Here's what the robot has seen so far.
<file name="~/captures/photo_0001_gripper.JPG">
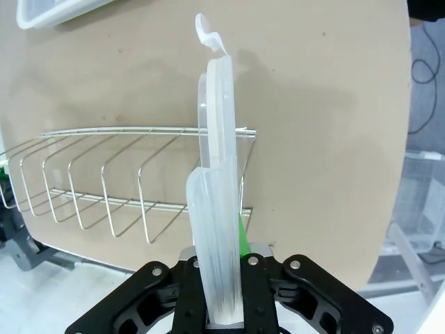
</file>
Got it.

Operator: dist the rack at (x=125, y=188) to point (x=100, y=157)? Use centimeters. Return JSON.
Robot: {"estimate_cm": 5.2}
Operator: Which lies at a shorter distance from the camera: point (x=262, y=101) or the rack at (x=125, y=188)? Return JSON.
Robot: {"estimate": "point (x=262, y=101)"}
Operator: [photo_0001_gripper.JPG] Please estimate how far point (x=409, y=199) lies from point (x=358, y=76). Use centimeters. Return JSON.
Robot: {"estimate_cm": 118.4}
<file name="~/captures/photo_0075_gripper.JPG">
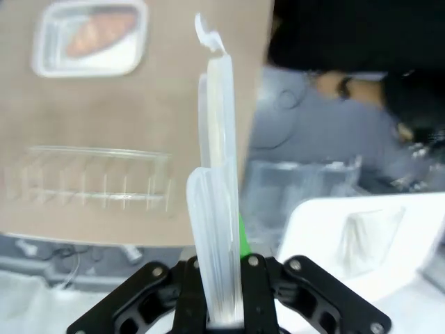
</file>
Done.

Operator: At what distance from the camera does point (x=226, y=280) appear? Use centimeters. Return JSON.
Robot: {"estimate_cm": 8.9}
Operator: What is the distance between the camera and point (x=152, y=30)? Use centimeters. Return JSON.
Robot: {"estimate_cm": 40.7}
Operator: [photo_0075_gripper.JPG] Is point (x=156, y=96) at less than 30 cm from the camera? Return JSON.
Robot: {"estimate": false}
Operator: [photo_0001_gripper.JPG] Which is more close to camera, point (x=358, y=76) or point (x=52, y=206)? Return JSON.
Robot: {"estimate": "point (x=358, y=76)"}
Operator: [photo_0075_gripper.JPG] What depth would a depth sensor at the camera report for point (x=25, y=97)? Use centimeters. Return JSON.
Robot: {"estimate_cm": 37.6}
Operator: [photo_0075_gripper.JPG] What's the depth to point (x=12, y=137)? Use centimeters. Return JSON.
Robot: {"estimate_cm": 38.9}
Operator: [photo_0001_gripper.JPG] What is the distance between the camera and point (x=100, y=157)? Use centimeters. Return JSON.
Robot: {"estimate_cm": 29.5}
